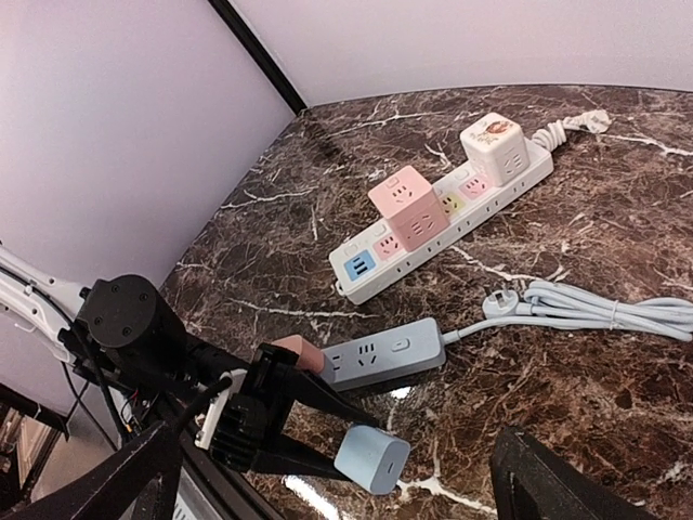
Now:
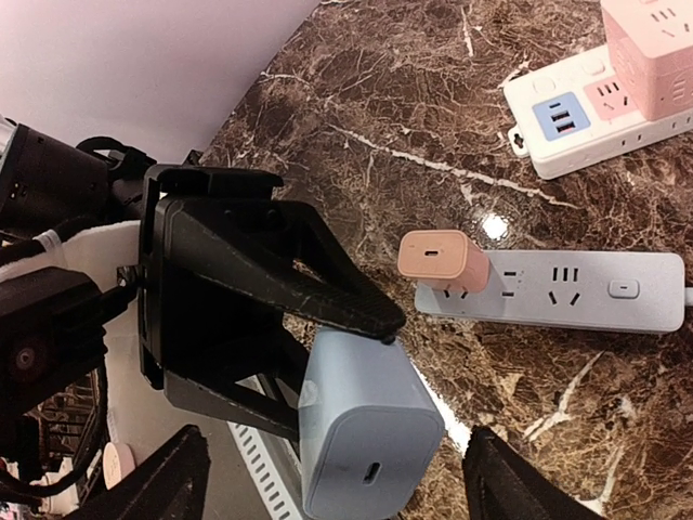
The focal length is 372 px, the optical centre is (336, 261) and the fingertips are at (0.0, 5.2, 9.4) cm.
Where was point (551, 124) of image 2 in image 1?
[354, 271]
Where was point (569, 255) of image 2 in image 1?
[367, 338]
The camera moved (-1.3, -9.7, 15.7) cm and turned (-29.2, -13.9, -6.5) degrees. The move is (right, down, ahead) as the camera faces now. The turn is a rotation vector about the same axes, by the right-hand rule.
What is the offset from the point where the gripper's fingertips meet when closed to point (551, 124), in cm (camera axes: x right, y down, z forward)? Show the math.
In image 1: (354, 271)
Lens distortion: too large to triangulate
Estimated depth ≈ 21.0 cm
Right of the camera ≈ 14.5 cm
Down from the camera ≈ -9.2 cm
From the fingertips = (right, down, depth) − fingertips = (14.5, -9.2, 21.0) − (0.0, 5.2, 9.4) = (14.5, -14.4, 11.6) cm
Would closing now pinch that exact spot? no
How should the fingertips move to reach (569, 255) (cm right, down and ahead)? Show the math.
In image 1: (367, 338)
Lens distortion: significant, but it mostly cancels in the depth
With the camera's turn undone = (367, 338) rotated by (29.2, 13.9, 6.5) degrees = (467, 151)
Shift in y = 151 − 255 = -104 px
Pixels from centre = 151 − 261 = -110 px
Depth = (focal length × move down − pixels from centre × move ahead) ÷ shift = (372 × (-9.7) − (-110) × 15.7) ÷ (-104) = (-3608.4 − (-1727)) ÷ (-104) = -1881.4 ÷ (-104) = 18.1 cm
Right of the camera ≈ 13.1 cm
Down from the camera ≈ -0.3 cm
From the fingertips = (right, down, depth) − fingertips = (13.1, -0.3, 18.1) − (0.0, 5.2, 9.4) = (13.1, -5.5, 8.7) cm
Would closing now pinch that exact spot? no
